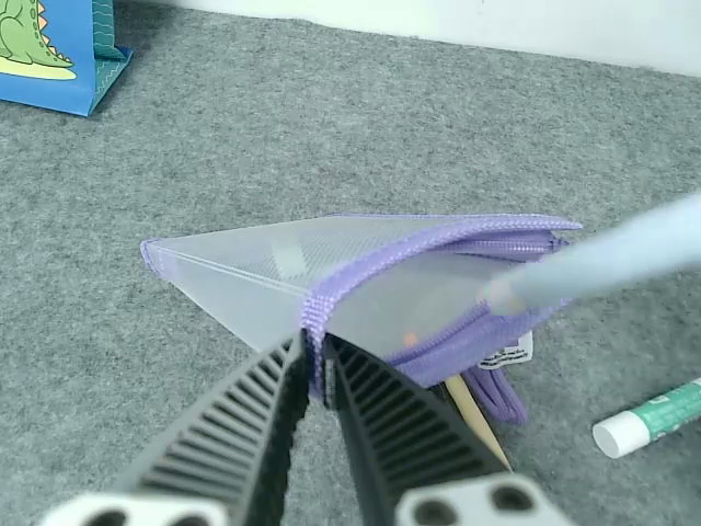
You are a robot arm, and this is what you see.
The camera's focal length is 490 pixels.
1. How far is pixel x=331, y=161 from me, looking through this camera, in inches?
about 14.9 inches
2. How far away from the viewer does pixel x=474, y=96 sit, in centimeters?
about 42.7 centimeters
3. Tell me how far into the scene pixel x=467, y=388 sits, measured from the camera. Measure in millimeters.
about 290 millimeters
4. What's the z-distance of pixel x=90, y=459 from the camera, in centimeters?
about 26.3 centimeters
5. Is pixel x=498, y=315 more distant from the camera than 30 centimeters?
nope
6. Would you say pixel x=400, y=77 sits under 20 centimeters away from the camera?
nope
